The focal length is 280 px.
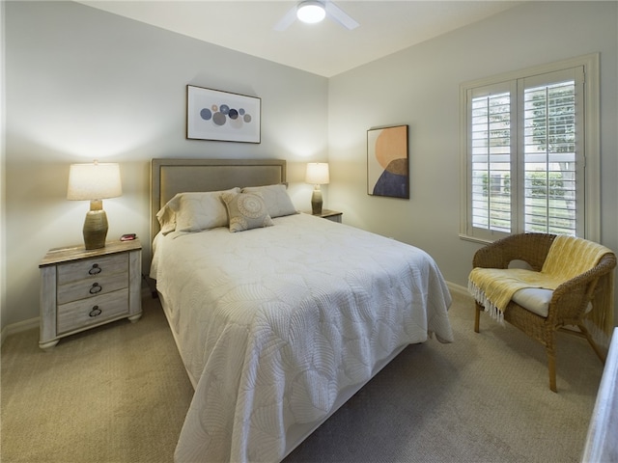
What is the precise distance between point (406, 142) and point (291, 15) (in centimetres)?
180

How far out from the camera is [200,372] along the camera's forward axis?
135cm

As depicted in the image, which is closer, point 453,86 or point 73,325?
point 73,325

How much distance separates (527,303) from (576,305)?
26 cm

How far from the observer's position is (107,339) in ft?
7.34

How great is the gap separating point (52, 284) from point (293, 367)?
77.2 inches

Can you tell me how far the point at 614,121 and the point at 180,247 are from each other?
3236 millimetres

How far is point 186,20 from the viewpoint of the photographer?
2637 millimetres

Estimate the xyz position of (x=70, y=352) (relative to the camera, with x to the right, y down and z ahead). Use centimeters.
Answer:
(-172, 87, 206)

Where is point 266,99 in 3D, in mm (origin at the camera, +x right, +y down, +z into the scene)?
(-546, -1673, 3617)

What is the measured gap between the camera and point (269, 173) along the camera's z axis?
11.9 ft

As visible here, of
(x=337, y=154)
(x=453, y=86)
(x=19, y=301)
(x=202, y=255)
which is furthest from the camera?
(x=337, y=154)

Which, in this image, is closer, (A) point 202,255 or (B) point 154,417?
(B) point 154,417

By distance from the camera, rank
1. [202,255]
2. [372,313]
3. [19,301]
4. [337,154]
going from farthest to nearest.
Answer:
1. [337,154]
2. [19,301]
3. [202,255]
4. [372,313]

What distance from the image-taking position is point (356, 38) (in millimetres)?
2990

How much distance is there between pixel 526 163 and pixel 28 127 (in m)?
4.04

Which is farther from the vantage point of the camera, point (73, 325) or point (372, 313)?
point (73, 325)

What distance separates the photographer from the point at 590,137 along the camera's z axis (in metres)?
2.08

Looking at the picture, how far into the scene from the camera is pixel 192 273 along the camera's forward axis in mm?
1653

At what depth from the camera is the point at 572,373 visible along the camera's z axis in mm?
1819

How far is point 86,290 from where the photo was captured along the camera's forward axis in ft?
7.18

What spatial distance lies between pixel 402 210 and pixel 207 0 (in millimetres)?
2823

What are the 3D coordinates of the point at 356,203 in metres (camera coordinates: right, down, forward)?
(0.69, -0.41, 4.09)
